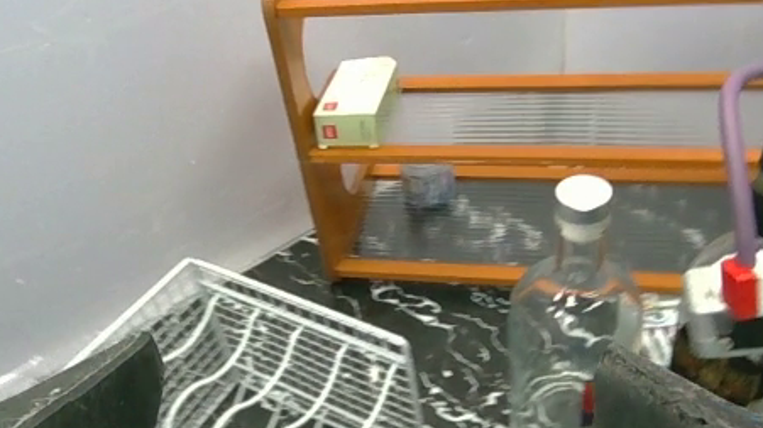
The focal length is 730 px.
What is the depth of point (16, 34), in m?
0.580
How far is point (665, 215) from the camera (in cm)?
76.2
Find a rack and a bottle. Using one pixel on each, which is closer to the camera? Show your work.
Rack: pixel (513, 126), depth ≈ 67.1 cm
Bottle: pixel (577, 312), depth ≈ 47.0 cm
Comparison: 47.0 < 67.1
Closer: bottle
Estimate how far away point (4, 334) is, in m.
0.684
